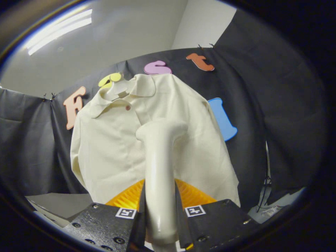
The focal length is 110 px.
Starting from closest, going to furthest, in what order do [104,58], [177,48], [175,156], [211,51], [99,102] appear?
1. [175,156]
2. [99,102]
3. [211,51]
4. [104,58]
5. [177,48]

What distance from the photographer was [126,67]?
773 mm

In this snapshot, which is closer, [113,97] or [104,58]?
[113,97]

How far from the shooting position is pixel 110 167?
24.6cm

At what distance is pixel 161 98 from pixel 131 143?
0.170 m

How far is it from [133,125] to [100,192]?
0.773 feet

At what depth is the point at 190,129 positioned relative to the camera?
0.965ft

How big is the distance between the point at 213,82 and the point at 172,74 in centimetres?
30.5

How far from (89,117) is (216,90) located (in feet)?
2.499

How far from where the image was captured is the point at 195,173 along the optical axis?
24.8cm

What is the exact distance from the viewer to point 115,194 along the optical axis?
8.56 inches

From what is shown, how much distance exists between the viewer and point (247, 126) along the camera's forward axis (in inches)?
23.45

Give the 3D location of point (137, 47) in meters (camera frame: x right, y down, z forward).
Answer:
(-0.554, -1.761, 1.655)

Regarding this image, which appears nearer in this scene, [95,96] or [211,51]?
[95,96]

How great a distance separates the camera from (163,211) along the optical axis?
80 millimetres

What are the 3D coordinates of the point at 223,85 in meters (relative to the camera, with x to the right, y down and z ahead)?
(0.410, -0.345, 0.724)

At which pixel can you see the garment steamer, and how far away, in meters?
[158,168], 0.123 meters

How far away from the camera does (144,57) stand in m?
0.819
